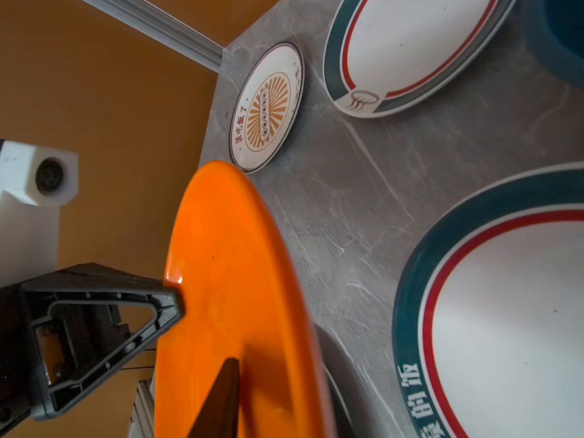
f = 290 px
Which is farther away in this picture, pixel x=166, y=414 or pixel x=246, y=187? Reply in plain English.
pixel x=166, y=414
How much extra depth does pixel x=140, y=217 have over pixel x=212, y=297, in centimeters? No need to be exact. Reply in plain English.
Roughly 48 cm.
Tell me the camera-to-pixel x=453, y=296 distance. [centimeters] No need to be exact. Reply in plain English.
Estimated at 20 cm.
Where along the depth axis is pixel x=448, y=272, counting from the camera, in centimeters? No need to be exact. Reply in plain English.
About 20 cm from the camera.
